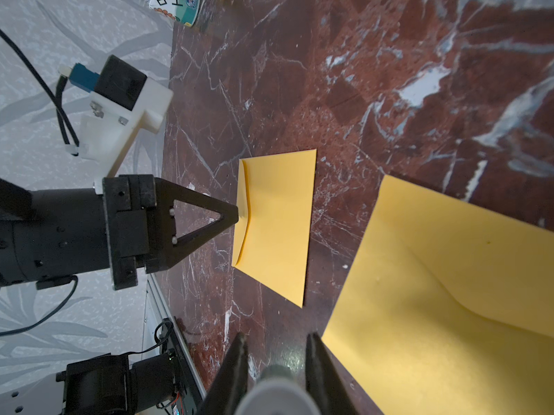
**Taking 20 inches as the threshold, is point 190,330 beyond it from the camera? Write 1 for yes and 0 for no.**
0

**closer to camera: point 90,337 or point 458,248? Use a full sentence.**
In this photo, of point 90,337 and point 458,248, the one closer to the camera is point 458,248.

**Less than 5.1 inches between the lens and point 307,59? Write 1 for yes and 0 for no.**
0

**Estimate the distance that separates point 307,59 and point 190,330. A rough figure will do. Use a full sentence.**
The estimated distance from point 190,330 to point 307,59 is 15 inches.

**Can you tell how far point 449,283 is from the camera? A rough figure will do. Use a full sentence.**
Point 449,283 sits 4 inches from the camera.

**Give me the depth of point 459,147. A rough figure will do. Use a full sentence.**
The depth at point 459,147 is 4 inches.

